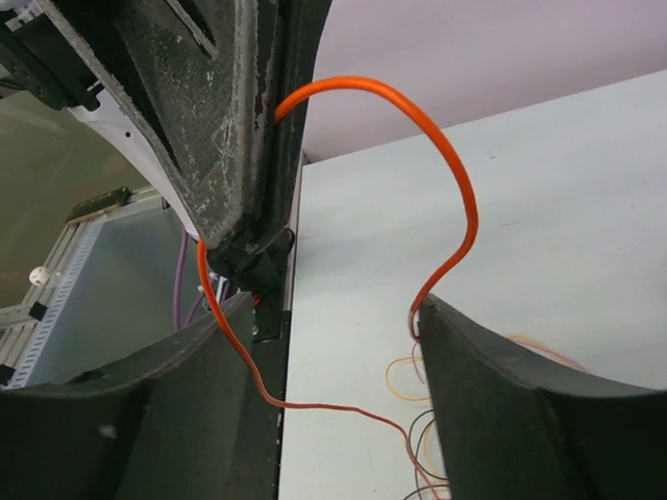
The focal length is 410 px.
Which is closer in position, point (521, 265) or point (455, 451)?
point (455, 451)

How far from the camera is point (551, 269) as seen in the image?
1.618 ft

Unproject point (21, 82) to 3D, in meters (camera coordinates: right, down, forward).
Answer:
(-0.275, -0.148, 0.350)

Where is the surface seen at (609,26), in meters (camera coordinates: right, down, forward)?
(0.422, -0.352, 0.627)

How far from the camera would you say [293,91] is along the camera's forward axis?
79 mm

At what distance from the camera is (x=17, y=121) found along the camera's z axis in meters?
0.97

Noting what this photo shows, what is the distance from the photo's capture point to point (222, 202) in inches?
3.22

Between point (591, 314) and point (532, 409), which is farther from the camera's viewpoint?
point (591, 314)

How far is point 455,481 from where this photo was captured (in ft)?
0.34

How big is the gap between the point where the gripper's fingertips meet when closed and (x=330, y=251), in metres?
0.48

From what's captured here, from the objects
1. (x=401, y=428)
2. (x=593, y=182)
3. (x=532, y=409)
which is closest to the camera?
(x=532, y=409)

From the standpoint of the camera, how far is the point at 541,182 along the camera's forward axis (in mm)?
577

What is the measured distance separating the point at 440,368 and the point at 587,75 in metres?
0.77

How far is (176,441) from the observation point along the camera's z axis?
0.08m

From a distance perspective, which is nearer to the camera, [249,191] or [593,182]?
[249,191]

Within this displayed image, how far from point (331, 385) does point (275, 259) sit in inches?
8.84

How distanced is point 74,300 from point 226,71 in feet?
2.76

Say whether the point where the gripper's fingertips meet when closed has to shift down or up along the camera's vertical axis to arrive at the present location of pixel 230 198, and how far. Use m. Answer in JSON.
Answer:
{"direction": "up", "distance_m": 0.027}

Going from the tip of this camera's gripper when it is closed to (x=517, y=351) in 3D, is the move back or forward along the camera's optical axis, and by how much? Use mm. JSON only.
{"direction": "back", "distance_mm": 60}

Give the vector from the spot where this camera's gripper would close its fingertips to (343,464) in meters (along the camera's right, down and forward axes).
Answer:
(0.007, 0.210, 0.285)

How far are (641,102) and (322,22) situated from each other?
72.3 cm

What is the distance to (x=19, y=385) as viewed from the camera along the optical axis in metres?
0.67

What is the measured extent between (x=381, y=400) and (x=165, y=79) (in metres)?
0.44

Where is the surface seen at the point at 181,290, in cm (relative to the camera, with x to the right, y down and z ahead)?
(-26.3, 6.3, 68.3)

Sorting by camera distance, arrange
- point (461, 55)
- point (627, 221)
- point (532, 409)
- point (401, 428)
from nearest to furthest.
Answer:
point (532, 409) → point (401, 428) → point (627, 221) → point (461, 55)

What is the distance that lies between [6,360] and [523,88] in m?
1.03

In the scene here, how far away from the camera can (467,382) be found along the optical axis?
0.09 metres
